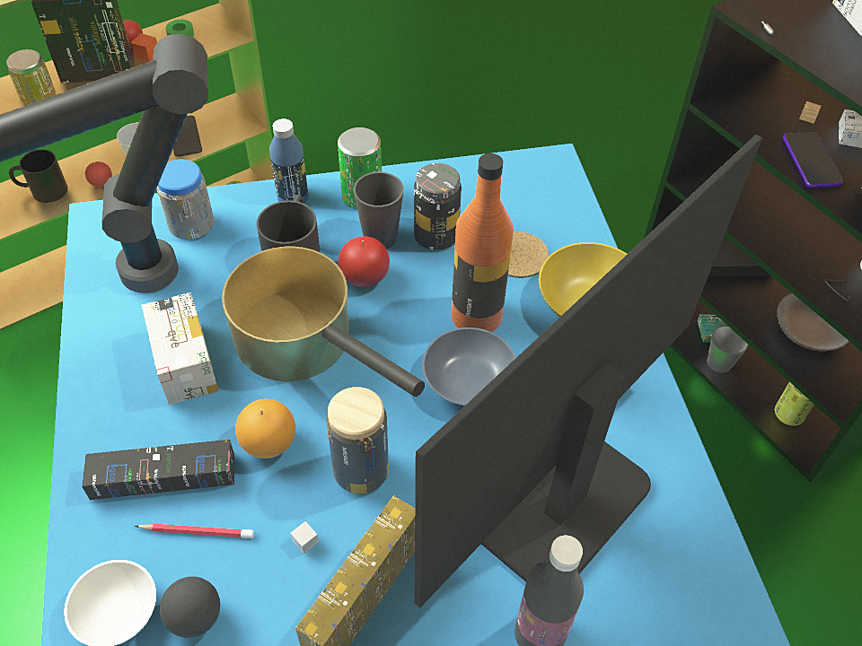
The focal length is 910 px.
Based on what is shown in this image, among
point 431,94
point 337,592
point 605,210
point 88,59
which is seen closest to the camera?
point 337,592

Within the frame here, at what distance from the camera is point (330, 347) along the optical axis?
1253 mm

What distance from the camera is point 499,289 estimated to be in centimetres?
125.7

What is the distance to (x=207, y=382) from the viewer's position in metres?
1.234

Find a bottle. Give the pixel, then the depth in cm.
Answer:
(482, 252), 118.4 cm

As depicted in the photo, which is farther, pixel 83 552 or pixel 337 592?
pixel 83 552

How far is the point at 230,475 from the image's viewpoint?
1151 mm

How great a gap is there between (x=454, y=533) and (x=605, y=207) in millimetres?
1880

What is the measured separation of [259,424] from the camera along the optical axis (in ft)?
3.759

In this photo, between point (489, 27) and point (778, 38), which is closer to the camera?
point (778, 38)

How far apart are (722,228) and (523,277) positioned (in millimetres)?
418

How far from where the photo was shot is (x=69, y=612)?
1.040m

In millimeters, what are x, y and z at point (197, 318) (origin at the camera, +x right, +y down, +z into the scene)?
(-318, -7, 1243)

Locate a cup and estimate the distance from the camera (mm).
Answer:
(379, 216), 1353 mm

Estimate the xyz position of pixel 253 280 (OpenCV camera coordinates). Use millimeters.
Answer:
(-255, -61, 1315)

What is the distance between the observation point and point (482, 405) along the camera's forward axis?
73.5cm

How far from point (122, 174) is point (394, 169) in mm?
477

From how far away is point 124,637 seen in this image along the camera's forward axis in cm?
103.6

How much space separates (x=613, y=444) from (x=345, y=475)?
36.1 centimetres
